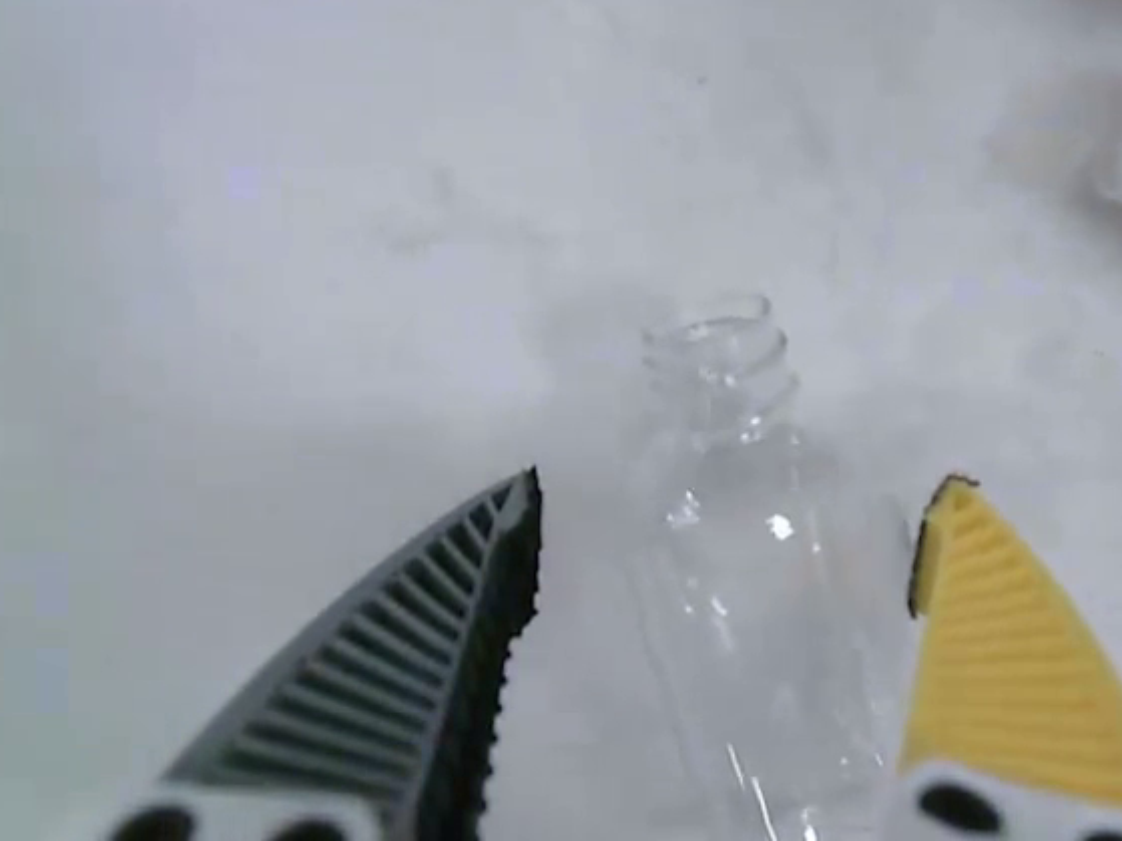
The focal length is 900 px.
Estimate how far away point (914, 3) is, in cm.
13.1
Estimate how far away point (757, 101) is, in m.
0.138
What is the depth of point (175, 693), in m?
0.189
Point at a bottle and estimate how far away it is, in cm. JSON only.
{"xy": [749, 611], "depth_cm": 16.8}
